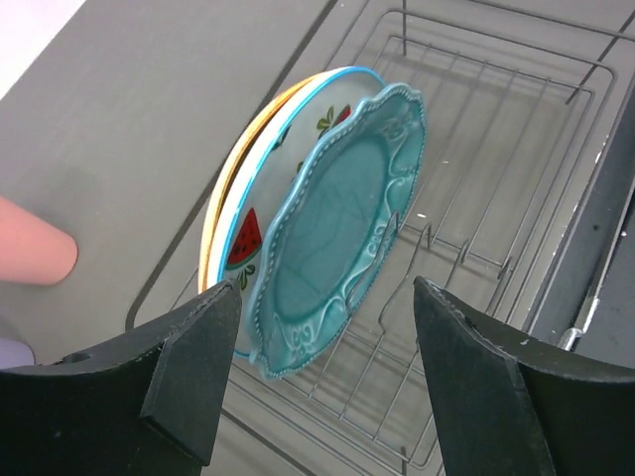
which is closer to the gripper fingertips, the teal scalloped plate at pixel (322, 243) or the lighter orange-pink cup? the teal scalloped plate
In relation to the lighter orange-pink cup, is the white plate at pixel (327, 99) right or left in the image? right
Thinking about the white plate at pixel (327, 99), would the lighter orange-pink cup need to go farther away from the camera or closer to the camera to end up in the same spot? closer
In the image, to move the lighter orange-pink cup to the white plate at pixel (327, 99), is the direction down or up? up
